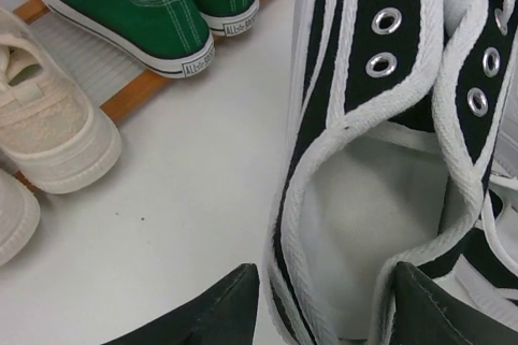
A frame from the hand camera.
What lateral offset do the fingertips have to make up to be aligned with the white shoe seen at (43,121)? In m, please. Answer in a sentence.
To be in line with the white shoe seen at (43,121), the fingertips should slide 0.201 m to the left.
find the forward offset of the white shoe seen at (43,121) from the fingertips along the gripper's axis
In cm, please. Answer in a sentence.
Only counting the approach direction, the white shoe seen at (43,121) is forward of the fingertip plane by 16.0 cm.
